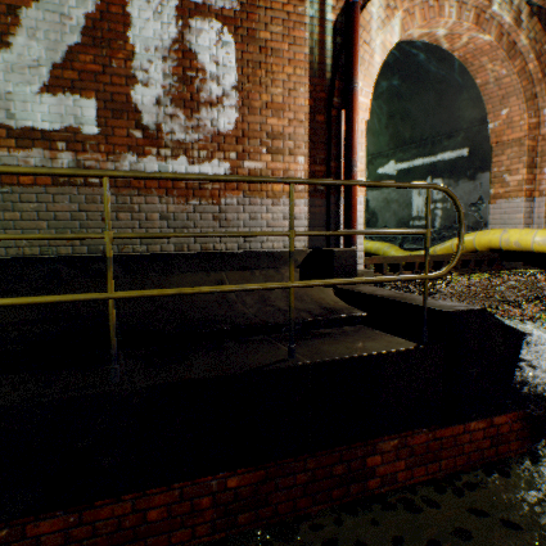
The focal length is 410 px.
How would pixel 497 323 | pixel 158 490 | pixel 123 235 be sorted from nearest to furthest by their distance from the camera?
pixel 123 235 → pixel 158 490 → pixel 497 323

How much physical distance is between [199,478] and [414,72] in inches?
354

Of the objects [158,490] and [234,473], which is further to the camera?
[234,473]

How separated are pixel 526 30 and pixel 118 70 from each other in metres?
6.19

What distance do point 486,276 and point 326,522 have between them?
17.9ft

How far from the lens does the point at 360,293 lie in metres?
4.52

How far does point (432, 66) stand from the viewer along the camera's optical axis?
8.48m

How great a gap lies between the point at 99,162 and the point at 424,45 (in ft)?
22.5

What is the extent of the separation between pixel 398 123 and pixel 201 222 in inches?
290

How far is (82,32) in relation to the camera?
4213mm

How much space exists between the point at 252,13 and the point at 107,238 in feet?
12.8

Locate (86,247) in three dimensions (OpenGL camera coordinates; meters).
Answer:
(-2.06, 0.29, -4.41)

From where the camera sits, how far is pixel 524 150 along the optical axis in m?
7.08

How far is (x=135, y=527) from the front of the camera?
2.65m

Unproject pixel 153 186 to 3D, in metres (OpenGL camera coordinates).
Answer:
(-1.38, 0.99, -4.64)

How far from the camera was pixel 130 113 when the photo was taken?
447cm

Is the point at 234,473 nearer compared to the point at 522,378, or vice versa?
the point at 234,473

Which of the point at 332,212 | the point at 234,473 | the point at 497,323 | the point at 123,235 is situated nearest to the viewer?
the point at 123,235

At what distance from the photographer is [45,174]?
2301 mm

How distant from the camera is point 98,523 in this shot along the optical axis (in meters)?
2.55

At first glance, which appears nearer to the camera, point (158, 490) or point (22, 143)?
point (158, 490)

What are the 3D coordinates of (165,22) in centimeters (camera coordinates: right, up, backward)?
(-122, 281, -453)

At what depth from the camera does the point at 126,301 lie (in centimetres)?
408
